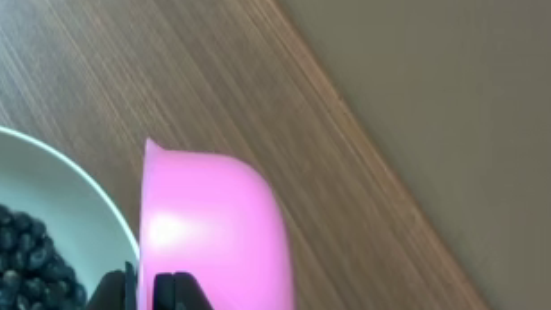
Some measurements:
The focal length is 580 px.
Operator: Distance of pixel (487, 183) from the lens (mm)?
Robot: Roughly 406mm from the viewpoint.
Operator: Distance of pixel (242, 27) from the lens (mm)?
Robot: Roughly 440mm from the viewpoint.
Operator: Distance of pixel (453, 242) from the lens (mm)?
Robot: Roughly 443mm from the viewpoint.
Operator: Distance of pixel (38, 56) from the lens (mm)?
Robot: Roughly 356mm from the viewpoint.
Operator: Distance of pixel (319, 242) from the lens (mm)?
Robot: Roughly 401mm from the viewpoint.
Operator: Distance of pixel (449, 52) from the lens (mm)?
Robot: Roughly 383mm from the viewpoint.
